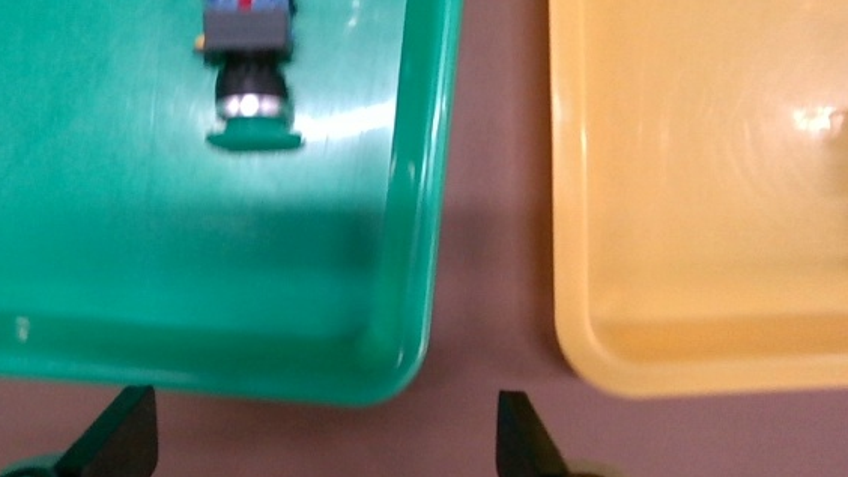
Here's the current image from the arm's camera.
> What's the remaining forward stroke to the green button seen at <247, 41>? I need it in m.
0.077 m along the approach axis.
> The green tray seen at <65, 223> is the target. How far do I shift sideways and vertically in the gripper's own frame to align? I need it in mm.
Move the gripper 123 mm left and 36 mm up.
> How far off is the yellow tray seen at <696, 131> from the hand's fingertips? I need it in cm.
The gap is 21.2 cm.
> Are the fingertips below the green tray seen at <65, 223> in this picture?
Yes.
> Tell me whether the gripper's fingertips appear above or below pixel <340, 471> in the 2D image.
In the 2D image, the gripper's fingertips are above pixel <340, 471>.
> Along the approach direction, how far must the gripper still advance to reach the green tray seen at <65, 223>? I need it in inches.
3.8 in from the fingertips.
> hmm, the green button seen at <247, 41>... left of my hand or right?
Left, no doubt.
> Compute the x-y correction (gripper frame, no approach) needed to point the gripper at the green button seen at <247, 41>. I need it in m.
Shift 0.037 m left and 0.111 m up.
